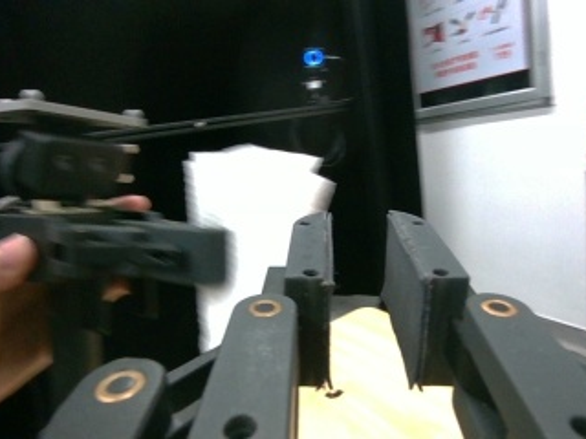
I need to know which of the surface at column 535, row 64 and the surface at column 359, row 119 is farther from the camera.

The surface at column 359, row 119

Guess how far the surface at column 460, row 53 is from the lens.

5.0 feet

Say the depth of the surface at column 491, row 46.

4.6 feet

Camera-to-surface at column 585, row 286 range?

4.5 feet

